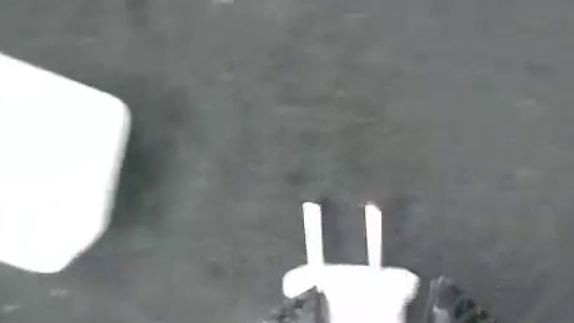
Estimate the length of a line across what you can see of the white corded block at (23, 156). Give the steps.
Physical span ≈ 3.3 cm
Edges: (0, 261), (43, 70)
Span in the image = √((43 − 0)² + (261 − 70)²) = 196 px
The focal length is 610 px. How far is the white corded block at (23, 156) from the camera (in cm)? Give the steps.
Depth = focal length × physical span / span in the image = 610 × 3.3 / 196 = 10.3 cm
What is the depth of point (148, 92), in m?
0.112
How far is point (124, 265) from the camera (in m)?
0.123
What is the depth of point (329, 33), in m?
0.109
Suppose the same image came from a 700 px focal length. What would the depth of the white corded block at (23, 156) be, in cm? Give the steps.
Depth = focal length × physical span / span in the image = 700 × 3.3 / 196 = 11.8 cm
